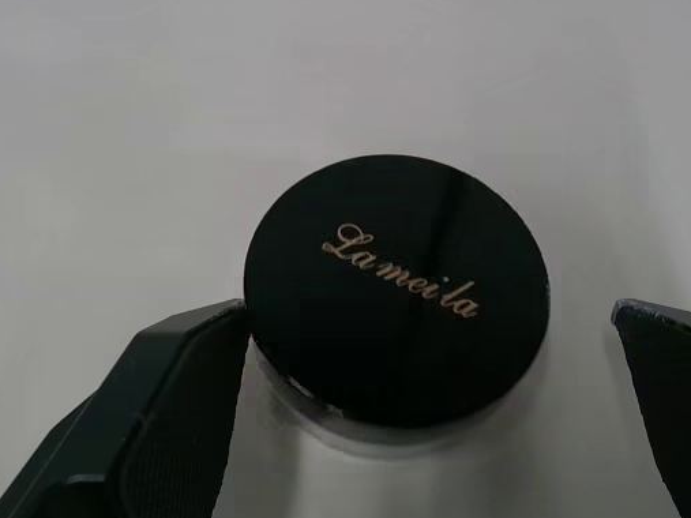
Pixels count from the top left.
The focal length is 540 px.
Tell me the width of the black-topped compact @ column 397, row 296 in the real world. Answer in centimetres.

5.1 cm

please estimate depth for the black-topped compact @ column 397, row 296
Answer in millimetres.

89 mm

